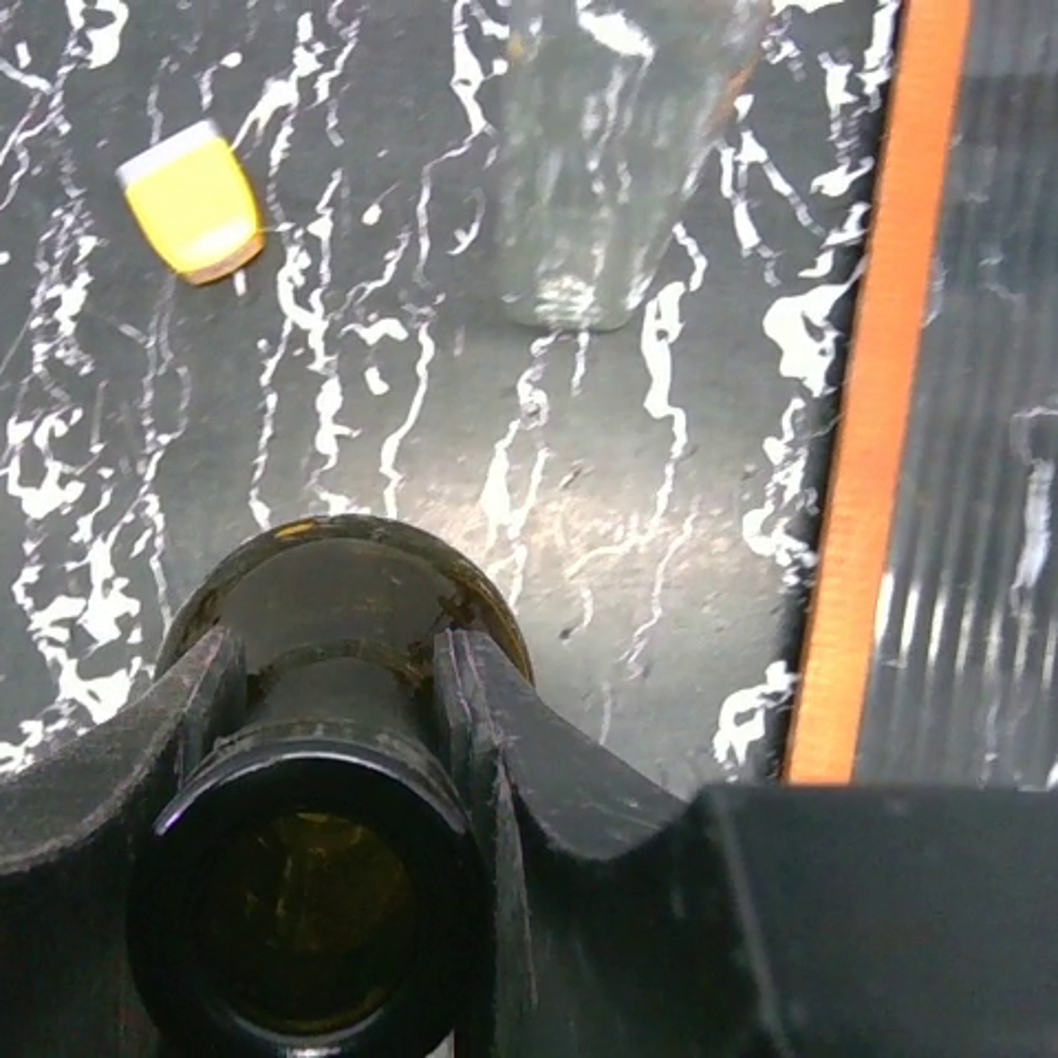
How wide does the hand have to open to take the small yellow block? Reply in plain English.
Close to 4.4 cm.
